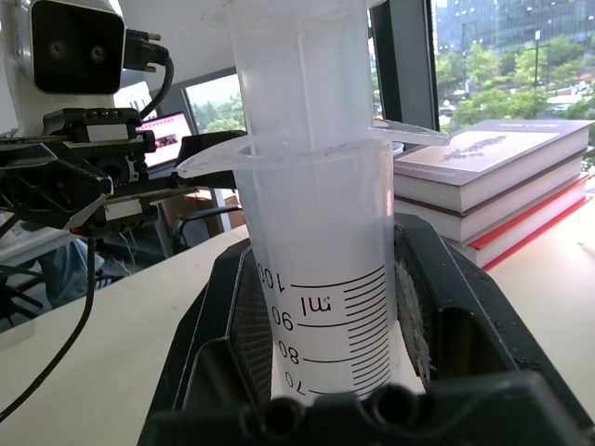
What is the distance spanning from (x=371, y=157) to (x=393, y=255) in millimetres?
25

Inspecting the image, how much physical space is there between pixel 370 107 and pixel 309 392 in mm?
69

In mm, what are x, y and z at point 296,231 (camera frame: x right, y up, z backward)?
(0, -2, -75)

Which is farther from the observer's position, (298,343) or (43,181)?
(43,181)

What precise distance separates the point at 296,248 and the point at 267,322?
0.023 metres

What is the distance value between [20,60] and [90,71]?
28 millimetres

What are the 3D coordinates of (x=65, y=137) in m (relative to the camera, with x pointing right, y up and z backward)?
(-0.103, 0.038, -0.162)

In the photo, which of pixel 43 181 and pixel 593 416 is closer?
pixel 43 181

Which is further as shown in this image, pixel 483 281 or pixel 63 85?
pixel 63 85

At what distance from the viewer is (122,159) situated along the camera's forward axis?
18.3 cm

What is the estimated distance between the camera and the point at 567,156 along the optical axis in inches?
16.78

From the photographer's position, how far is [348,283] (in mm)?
78

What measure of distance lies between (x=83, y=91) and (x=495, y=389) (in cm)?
20.3

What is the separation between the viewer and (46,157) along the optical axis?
109mm

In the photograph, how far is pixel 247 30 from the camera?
69 mm

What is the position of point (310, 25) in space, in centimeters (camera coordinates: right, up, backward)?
(0.3, 3.7, -6.7)

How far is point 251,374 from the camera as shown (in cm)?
6.7

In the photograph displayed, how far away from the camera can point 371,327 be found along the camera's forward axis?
8.3 cm

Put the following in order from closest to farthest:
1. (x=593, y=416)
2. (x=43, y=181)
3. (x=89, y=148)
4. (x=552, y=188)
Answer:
(x=43, y=181)
(x=89, y=148)
(x=593, y=416)
(x=552, y=188)

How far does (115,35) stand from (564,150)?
18.56 inches

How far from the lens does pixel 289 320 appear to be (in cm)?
8.4

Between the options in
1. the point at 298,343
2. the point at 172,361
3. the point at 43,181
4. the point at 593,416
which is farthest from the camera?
the point at 593,416

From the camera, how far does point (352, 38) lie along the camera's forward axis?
0.070 metres
